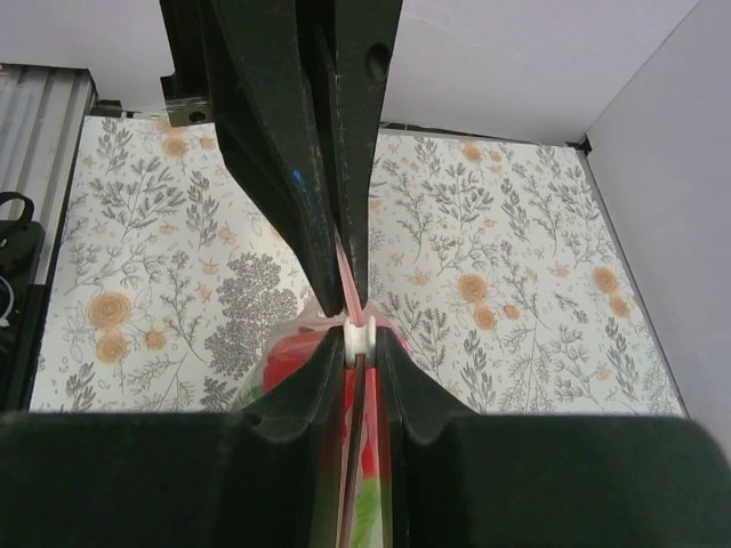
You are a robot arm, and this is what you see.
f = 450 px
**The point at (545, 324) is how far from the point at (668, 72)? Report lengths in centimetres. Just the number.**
38.0

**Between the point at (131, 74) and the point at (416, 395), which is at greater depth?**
point at (131, 74)

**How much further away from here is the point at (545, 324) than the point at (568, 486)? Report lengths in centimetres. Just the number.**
52.4

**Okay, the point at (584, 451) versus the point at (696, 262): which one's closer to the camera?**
point at (584, 451)

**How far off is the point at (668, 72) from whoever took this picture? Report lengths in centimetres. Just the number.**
59.1

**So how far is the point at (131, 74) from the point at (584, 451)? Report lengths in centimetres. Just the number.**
68.6

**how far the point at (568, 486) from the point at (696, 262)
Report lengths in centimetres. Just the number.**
66.0

